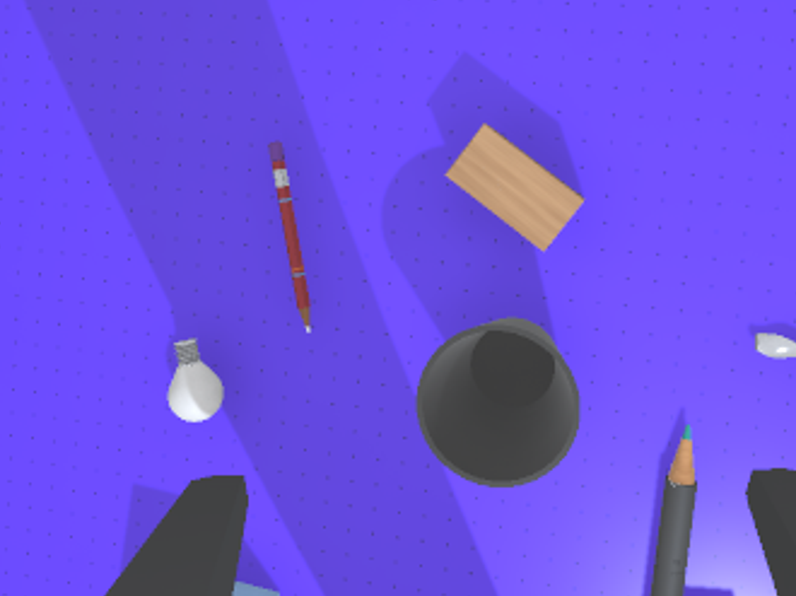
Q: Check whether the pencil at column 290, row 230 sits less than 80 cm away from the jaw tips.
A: Yes
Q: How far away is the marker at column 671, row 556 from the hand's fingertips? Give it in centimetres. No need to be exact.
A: About 37 cm
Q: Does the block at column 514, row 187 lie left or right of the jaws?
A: Right
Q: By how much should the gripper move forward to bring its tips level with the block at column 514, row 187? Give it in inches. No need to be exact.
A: About 11 in
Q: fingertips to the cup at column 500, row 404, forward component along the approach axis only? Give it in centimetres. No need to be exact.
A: About 26 cm
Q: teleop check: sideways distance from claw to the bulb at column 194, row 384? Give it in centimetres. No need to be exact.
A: Left 15 cm
